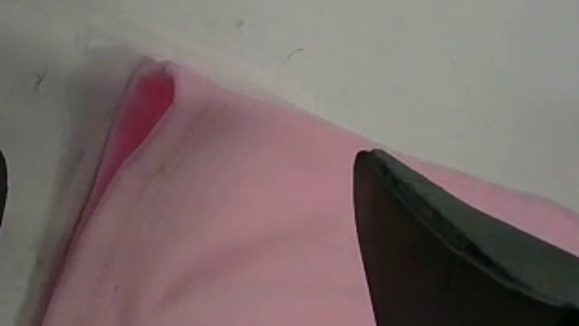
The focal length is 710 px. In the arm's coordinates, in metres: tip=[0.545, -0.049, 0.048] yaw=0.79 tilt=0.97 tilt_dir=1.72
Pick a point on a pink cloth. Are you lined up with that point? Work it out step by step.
Pink cloth: at (221, 306)
Where the gripper would land if lowered vertically: (102, 135)
Offset right in the image ~ 0.041 m
Offset up in the image ~ -0.057 m
Image right, in the arm's axes = (cos(yaw), sin(yaw)) = (cos(0.79), sin(0.79)) = (0.704, 0.710)
Image up, in the arm's axes = (-sin(yaw), cos(yaw)) = (-0.710, 0.704)
Move = offset right * image right + offset up * image up = 0.041 * (0.704, 0.710) + (-0.057) * (-0.710, 0.704) = (0.069, -0.011) m
New position = tip + move = (0.545, -0.049) + (0.069, -0.011) = (0.614, -0.060) m
Distance to move = sqrt(0.069**2 + (-0.011)**2) = 0.070 m
Lined up (within 0.02 m)? 0.070 >= 0.02, so no
